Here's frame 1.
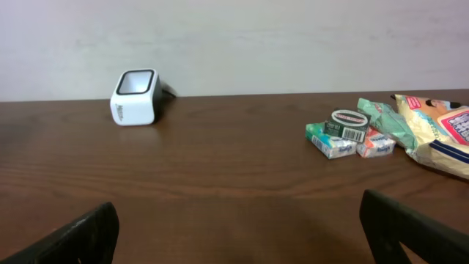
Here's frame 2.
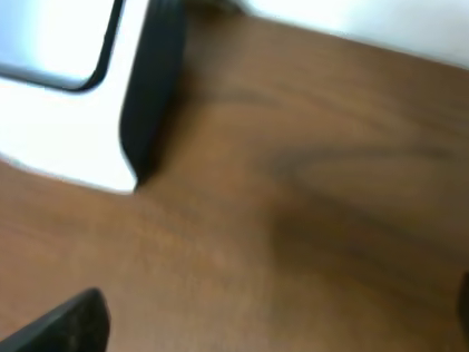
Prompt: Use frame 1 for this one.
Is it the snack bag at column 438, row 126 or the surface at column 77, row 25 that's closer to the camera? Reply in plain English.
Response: It's the snack bag at column 438, row 126.

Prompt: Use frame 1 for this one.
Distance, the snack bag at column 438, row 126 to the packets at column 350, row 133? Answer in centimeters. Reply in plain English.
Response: Around 14.4 centimeters, point to point.

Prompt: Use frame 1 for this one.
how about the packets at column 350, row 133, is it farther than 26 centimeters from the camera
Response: yes

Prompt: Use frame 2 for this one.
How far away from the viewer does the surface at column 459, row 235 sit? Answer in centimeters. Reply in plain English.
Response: 18.8 centimeters from the camera.

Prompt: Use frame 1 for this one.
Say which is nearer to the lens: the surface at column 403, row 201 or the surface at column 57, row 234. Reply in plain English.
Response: The surface at column 57, row 234 is in front.

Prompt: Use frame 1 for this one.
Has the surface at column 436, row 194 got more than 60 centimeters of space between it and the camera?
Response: no

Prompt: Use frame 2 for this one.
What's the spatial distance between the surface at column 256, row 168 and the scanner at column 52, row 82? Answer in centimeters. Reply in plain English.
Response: Somewhere around 11.1 centimeters.

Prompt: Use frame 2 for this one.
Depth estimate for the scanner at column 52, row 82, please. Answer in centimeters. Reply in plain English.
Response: 17.4 centimeters or so.

